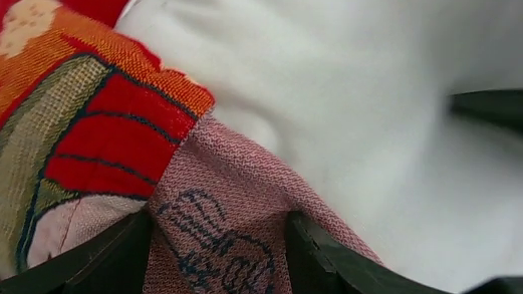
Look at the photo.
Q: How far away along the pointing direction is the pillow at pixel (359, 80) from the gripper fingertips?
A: 6.3 centimetres ahead.
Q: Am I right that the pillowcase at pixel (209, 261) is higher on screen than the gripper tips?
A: No.
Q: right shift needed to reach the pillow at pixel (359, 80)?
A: yes
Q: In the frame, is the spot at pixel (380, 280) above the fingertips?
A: No.
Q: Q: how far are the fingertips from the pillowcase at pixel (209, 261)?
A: My estimate: 1.7 centimetres.
